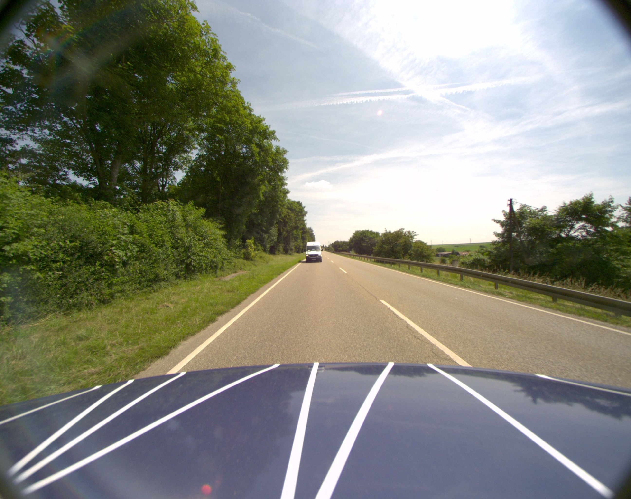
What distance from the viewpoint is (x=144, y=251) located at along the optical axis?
757 centimetres

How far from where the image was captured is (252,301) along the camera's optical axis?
7.55m

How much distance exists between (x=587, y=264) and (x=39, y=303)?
3573 cm

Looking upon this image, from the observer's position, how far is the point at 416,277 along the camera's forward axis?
42.8 feet

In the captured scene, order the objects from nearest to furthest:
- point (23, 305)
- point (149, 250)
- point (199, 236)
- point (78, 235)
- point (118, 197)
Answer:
point (23, 305), point (78, 235), point (149, 250), point (118, 197), point (199, 236)

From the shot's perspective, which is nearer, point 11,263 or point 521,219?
point 11,263

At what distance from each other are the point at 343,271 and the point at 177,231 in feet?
34.3

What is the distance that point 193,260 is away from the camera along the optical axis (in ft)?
33.1

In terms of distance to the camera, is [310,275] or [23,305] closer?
[23,305]

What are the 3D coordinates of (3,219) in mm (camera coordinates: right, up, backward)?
(-5972, 621, -4218)

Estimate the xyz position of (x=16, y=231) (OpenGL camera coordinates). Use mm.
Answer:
(-5685, 386, -4194)

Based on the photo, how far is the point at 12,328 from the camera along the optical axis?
170 inches

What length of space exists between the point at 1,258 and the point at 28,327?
1555 mm

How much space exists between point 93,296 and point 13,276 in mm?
1600

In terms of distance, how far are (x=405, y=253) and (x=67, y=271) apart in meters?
25.2

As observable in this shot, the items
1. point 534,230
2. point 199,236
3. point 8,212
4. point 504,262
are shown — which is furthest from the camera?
point 504,262

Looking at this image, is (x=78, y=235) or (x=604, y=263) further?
(x=604, y=263)

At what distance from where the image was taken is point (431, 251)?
2372cm

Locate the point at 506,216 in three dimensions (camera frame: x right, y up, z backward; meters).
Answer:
(23.26, 4.36, -27.16)

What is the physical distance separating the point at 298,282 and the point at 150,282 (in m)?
6.14

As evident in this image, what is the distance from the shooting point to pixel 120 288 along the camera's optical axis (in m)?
6.72

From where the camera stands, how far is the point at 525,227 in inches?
1020

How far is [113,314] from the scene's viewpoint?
19.2 feet
